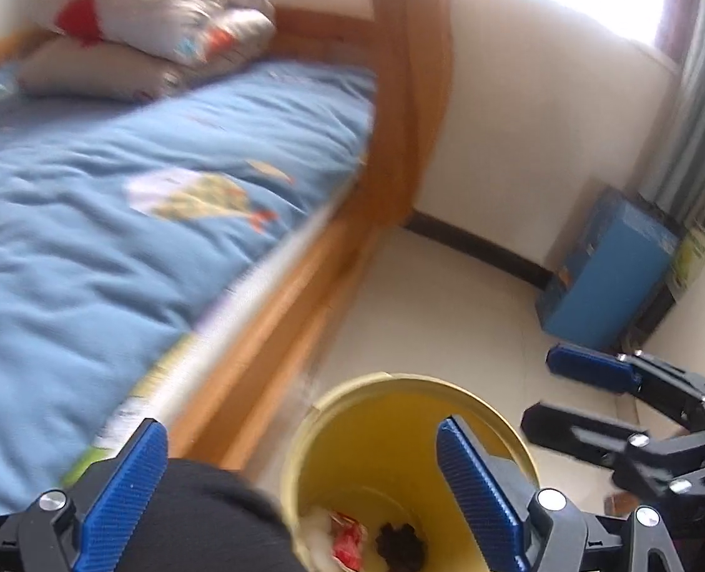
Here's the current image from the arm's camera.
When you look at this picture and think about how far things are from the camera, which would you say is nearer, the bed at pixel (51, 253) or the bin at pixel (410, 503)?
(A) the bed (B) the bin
(A)
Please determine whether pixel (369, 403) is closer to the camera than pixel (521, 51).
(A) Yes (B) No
(A)
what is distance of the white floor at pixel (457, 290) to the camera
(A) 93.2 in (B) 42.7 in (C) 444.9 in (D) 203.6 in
(B)
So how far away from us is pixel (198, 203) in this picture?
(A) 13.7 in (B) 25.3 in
(A)
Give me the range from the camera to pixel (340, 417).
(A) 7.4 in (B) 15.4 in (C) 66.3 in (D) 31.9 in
(B)
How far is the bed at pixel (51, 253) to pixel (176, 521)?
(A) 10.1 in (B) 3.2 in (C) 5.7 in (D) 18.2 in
(A)
